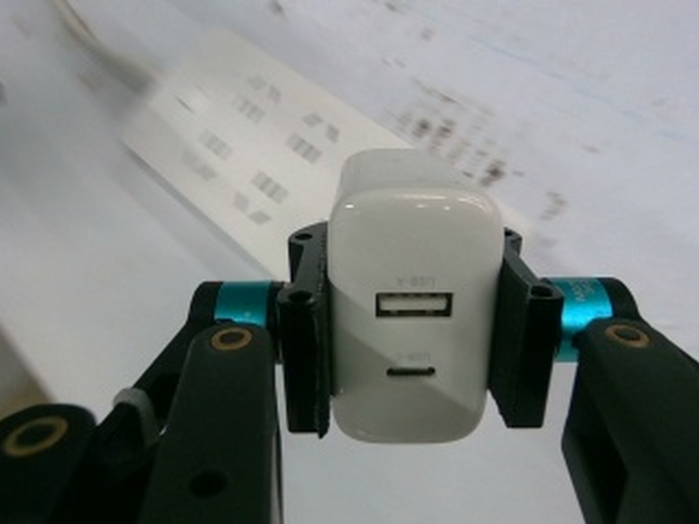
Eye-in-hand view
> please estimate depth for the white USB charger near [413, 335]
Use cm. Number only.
9.2
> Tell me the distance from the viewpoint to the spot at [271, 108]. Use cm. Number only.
24.1
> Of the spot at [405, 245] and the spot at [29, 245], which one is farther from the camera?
spot at [29, 245]
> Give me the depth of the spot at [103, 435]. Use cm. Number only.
6.1
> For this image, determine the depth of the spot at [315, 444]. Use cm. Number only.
21.5
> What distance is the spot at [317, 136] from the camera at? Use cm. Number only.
23.0
